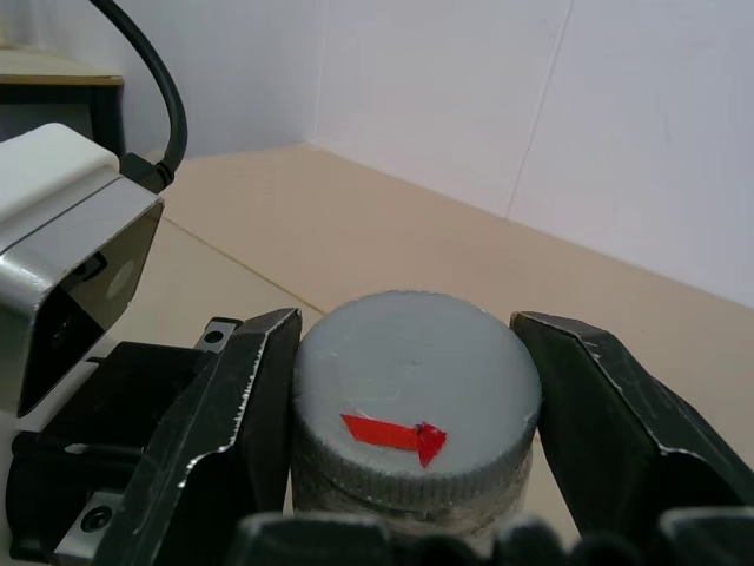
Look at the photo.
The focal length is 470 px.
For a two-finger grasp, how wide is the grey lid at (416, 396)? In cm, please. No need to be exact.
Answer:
4
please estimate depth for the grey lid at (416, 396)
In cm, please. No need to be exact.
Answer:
8
